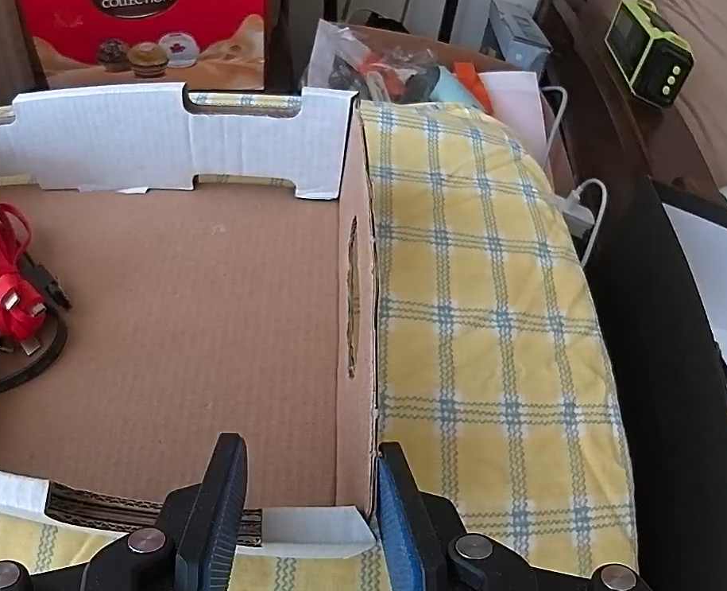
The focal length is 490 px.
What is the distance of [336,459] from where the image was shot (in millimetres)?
170

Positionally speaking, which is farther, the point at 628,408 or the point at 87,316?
the point at 628,408

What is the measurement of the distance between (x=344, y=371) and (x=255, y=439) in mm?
41

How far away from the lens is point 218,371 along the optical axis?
183 mm

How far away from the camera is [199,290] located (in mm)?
203

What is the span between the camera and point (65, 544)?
0.437 ft

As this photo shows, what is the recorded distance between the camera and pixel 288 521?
103 mm

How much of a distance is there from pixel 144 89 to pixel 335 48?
479mm

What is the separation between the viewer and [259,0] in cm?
50.9

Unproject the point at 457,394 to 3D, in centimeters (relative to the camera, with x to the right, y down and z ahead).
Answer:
(3.9, 4.0, 19.6)

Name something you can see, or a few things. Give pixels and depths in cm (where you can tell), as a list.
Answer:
- yellow checked tablecloth (478, 274): 23.6 cm
- red cable (17, 289)
- cardboard box (200, 313): 19.7 cm

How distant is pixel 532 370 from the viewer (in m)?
0.21

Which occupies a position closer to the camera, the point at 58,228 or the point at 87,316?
the point at 87,316

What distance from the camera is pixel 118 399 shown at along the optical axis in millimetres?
169

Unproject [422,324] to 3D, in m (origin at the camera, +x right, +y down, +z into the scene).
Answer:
(0.026, 0.012, 0.213)

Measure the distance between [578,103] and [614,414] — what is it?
0.53 metres

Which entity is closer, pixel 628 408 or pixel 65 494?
pixel 65 494

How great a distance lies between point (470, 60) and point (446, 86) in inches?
4.81
